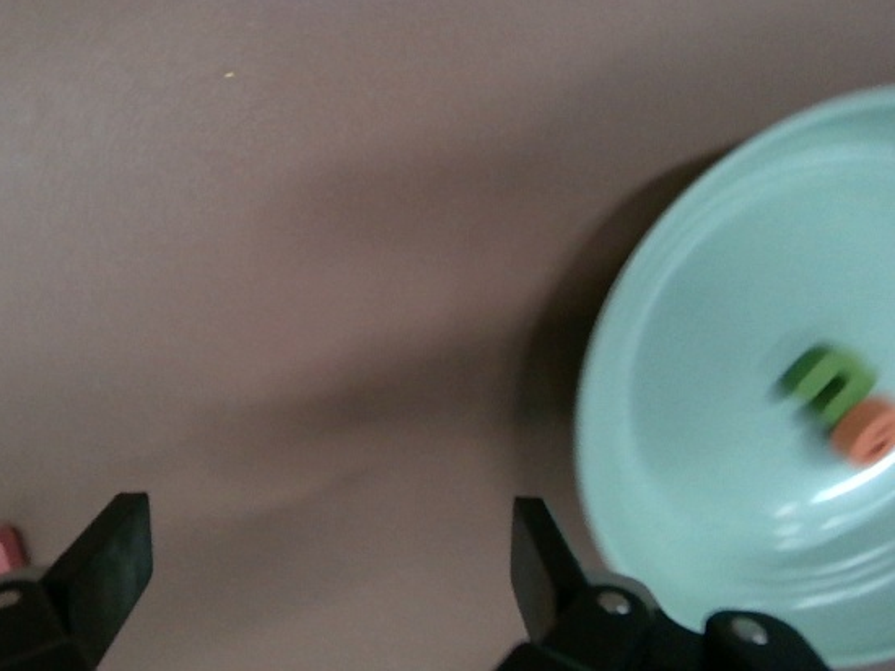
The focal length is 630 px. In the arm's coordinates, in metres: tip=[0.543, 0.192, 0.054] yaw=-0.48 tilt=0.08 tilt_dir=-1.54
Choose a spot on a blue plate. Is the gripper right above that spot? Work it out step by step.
Blue plate: at (723, 500)
Going straight down, the gripper lands at: (339, 422)
Error right in the image ≈ 0.141 m
Error up in the image ≈ -0.033 m
Image right, in the arm's axes = (cos(yaw), sin(yaw)) = (cos(-0.48), sin(-0.48)) = (0.887, -0.462)
Image up, in the arm's axes = (-sin(yaw), cos(yaw)) = (0.462, 0.887)
Move = error right × image right + error up × image up = 0.141 × (0.887, -0.462) + (-0.033) × (0.462, 0.887) = (0.110, -0.094) m
Target = tip + move = (0.543, 0.192) + (0.110, -0.094) = (0.653, 0.098) m
Length of the move = √(0.110² + (-0.094)²) = 0.145 m
Lined up (within 0.02 m)? 0.145 ≥ 0.02, so no
